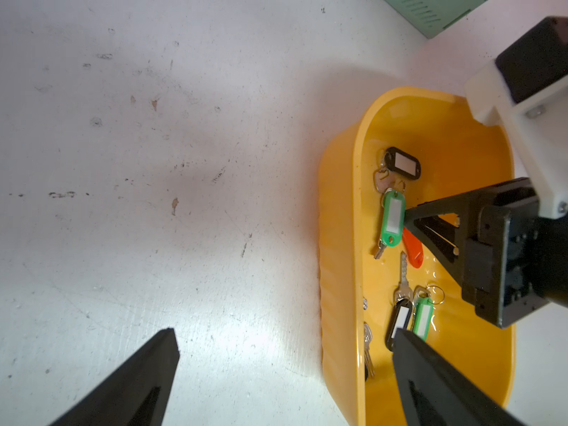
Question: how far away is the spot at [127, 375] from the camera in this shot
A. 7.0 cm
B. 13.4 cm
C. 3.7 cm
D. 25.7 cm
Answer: A. 7.0 cm

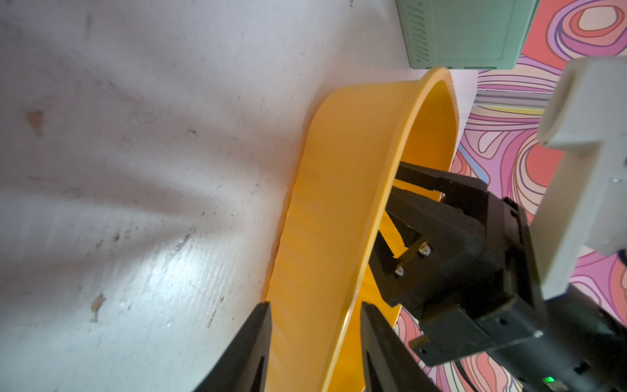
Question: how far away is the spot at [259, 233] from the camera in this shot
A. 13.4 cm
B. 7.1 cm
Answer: A. 13.4 cm

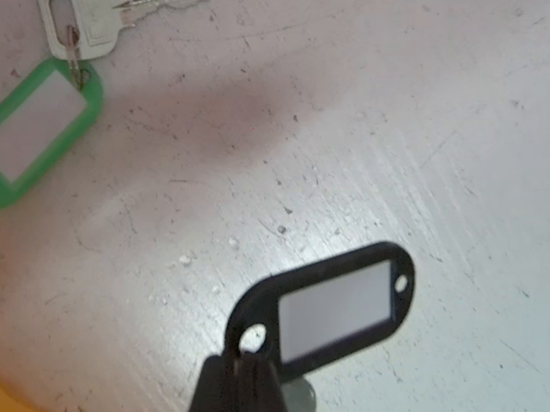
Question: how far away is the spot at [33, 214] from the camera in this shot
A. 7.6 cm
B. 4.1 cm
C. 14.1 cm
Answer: C. 14.1 cm

